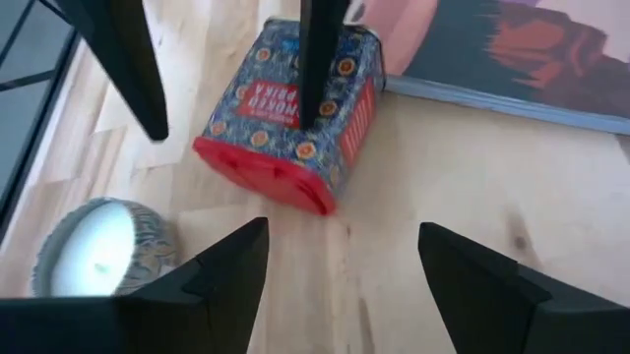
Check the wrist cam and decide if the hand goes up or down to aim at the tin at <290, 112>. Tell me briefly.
Go up to aim at the tin at <290, 112>.
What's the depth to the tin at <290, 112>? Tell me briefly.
That's 139 millimetres.
